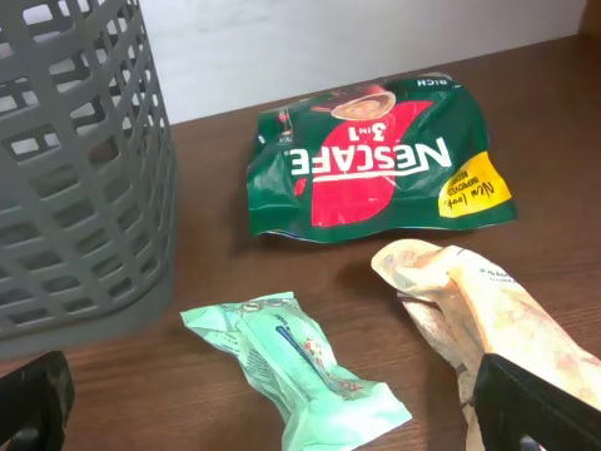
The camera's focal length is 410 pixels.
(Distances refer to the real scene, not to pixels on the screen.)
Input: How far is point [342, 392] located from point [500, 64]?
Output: 55.5 centimetres
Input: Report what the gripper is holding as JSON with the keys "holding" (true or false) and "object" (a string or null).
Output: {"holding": false, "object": null}
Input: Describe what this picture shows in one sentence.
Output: Three crumpled packets, one dark green and red, one mint green and one beige, lie on a dark brown surface beside a grey plastic basket, with dark gripper fingers at the lower corners.
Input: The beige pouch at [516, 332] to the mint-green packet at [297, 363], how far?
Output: 12.0 centimetres
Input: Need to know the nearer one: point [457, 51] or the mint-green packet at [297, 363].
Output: the mint-green packet at [297, 363]
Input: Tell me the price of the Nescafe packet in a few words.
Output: Can't tell from the photo.
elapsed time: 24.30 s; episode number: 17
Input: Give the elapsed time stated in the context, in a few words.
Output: 24.30 s
